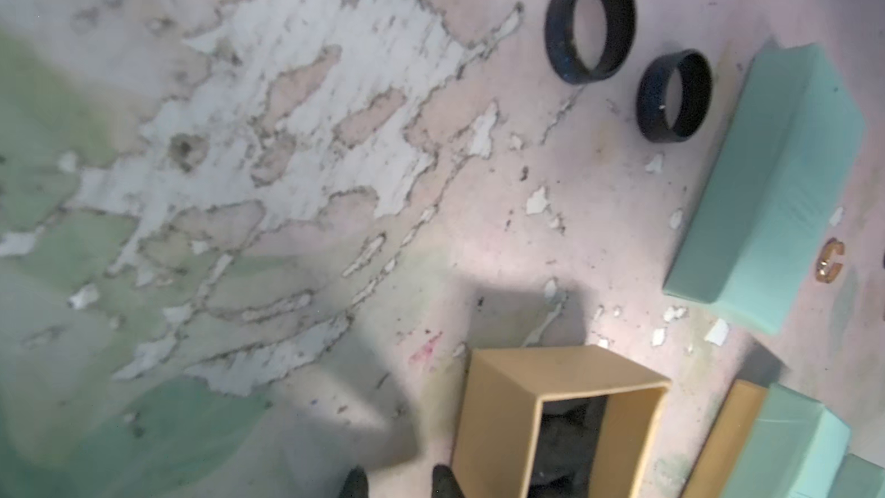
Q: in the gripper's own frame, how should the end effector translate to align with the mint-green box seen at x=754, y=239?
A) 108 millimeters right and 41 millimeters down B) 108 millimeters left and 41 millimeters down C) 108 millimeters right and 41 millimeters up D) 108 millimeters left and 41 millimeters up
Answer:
C)
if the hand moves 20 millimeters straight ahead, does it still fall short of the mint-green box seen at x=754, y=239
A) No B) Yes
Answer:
B)
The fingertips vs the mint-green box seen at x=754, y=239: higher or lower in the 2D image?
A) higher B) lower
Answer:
B)
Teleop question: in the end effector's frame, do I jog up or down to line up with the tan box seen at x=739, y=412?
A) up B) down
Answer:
B)
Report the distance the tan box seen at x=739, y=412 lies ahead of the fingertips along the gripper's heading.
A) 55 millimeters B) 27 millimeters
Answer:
A)
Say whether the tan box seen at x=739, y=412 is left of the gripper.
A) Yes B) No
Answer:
B)
